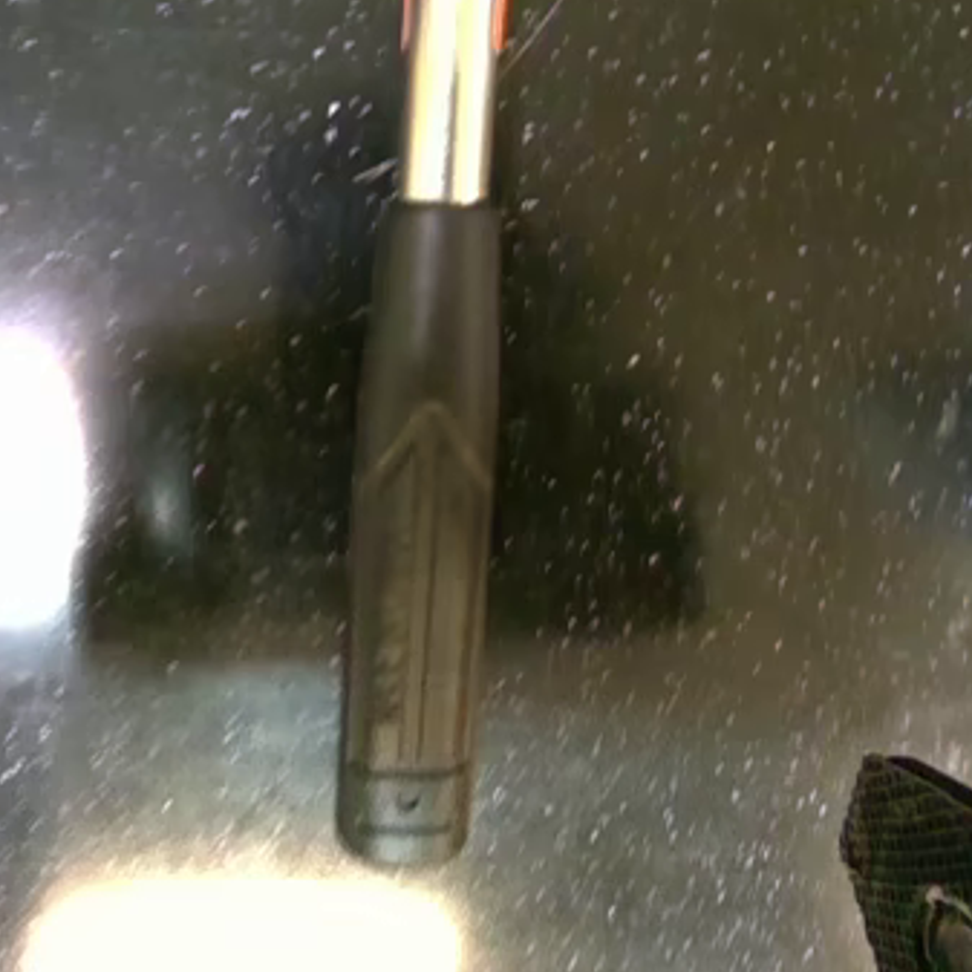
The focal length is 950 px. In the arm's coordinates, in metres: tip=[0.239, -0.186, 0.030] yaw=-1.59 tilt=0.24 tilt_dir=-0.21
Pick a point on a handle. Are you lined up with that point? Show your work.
Handle: pixel (422, 592)
Going straight down, the gripper lands at: (402, 712)
Offset right in the picture ~ 0.002 m
Offset up in the picture ~ 0.015 m
Picture right, in the arm's axes = (cos(yaw), sin(yaw)) = (cos(-1.59), sin(-1.59)) = (-0.019, -1.000)
Picture up, in the arm's axes = (-sin(yaw), cos(yaw)) = (1.000, -0.019)
Move = offset right * picture right + offset up * picture up = 0.002 * (-0.019, -1.000) + 0.015 * (1.000, -0.019) = (0.015, -0.002) m
Target = tip + move = (0.239, -0.186) + (0.015, -0.002) = (0.254, -0.188) m
Distance to move = sqrt(0.015**2 + (-0.002)**2) = 0.015 m
Lined up (within 0.02 m)? 0.015 < 0.02, so yes
